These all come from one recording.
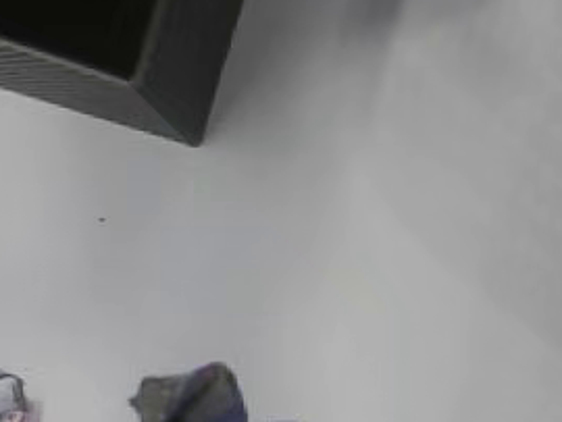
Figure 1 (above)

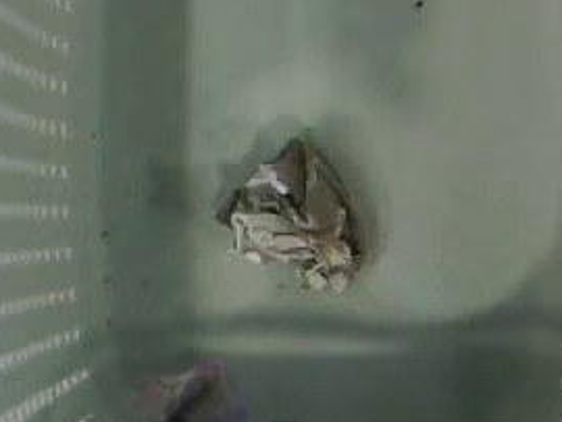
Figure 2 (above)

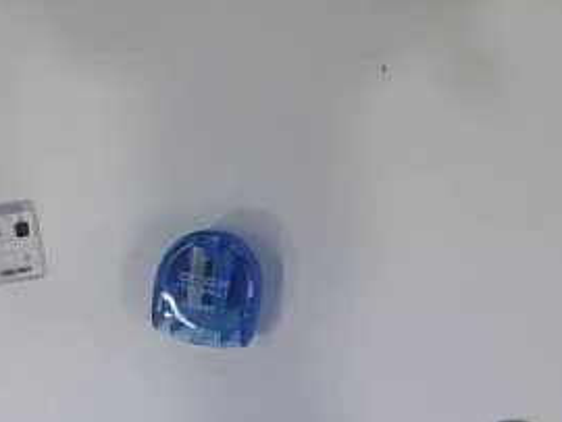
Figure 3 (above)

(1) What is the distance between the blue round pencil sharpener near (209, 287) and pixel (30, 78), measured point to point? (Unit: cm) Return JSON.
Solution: {"result_cm": 10.7}
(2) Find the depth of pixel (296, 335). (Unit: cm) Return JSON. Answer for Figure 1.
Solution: {"result_cm": 27.6}
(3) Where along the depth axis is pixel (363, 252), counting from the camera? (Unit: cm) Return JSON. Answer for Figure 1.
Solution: {"result_cm": 27.6}
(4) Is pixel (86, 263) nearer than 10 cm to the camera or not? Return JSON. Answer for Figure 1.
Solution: {"result": false}
